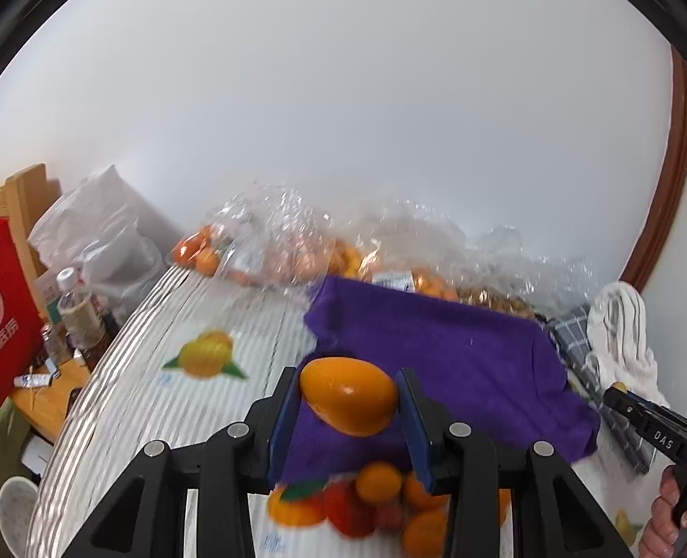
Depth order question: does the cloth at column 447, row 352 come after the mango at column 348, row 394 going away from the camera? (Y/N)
Y
